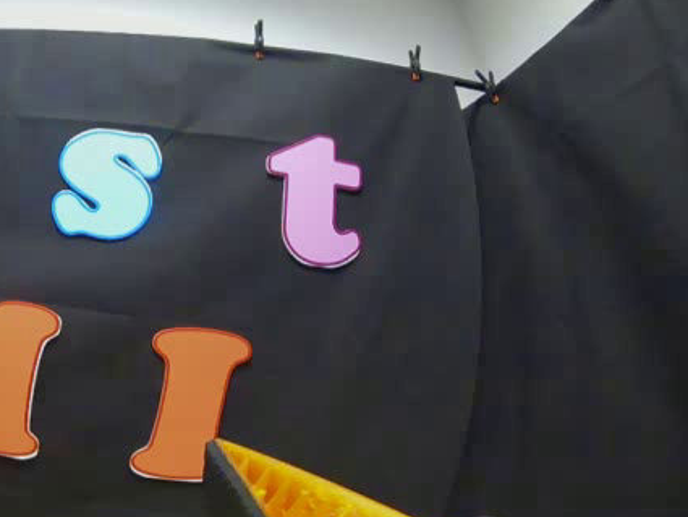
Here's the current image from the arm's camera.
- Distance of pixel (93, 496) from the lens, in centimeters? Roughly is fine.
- 71 cm
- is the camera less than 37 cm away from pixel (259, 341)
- No
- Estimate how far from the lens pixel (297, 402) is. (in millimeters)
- 898 mm
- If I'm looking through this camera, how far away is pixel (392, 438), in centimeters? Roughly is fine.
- 96 cm
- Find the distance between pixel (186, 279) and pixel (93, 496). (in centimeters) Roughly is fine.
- 44 cm
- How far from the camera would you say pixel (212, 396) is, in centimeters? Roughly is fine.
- 83 cm
